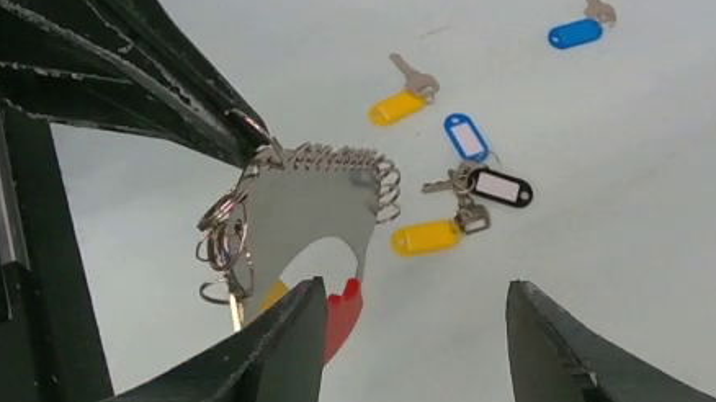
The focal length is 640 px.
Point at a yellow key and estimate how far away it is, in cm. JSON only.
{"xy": [425, 237], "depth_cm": 44.3}
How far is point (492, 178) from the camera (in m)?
0.46
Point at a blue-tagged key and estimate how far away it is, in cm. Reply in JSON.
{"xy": [458, 126], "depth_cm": 49.0}
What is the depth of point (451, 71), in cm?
51.7
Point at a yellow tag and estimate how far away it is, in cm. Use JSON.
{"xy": [404, 103], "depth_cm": 49.8}
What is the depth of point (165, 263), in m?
0.44
